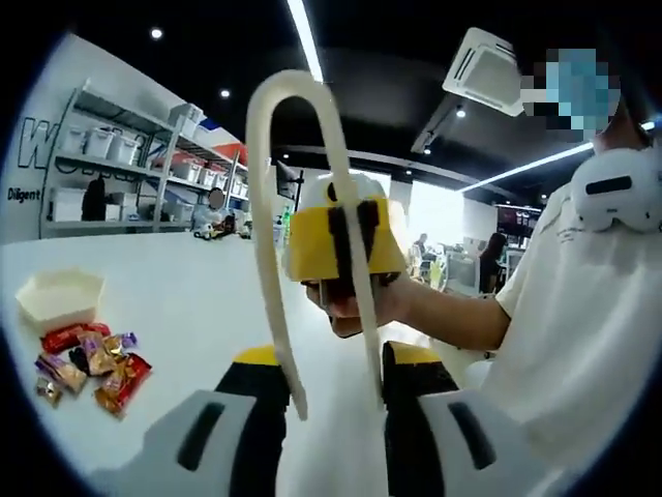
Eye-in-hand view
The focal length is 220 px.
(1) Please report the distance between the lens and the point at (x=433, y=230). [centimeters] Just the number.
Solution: 532.1
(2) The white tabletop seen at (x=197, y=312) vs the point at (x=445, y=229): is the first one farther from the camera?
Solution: no
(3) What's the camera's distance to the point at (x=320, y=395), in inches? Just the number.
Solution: 7.7
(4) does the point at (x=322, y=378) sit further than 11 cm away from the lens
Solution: yes
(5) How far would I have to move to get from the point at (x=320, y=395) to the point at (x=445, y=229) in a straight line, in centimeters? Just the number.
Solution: 592.1
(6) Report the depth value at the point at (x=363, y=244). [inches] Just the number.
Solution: 2.8
